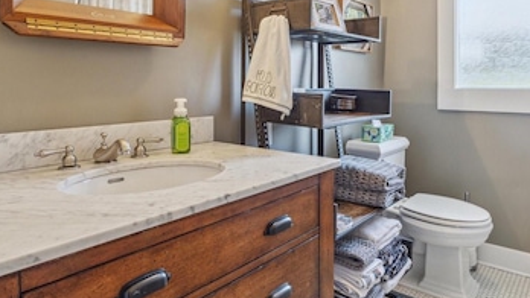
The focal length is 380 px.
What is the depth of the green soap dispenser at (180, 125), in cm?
127.1
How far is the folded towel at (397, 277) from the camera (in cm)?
163.0
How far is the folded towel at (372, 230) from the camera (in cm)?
163.2
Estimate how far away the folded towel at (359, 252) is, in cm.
148.0
